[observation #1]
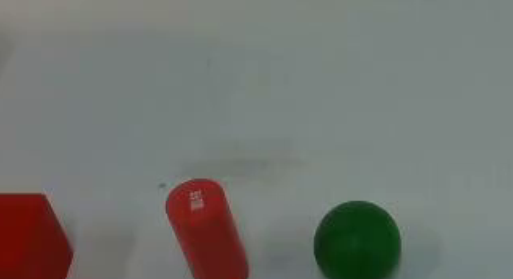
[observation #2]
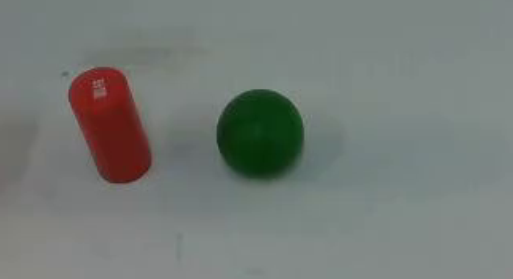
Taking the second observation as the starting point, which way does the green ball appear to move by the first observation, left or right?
right
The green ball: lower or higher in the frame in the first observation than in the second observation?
lower
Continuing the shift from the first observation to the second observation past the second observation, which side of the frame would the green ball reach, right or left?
left
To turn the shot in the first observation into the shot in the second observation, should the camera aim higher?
no
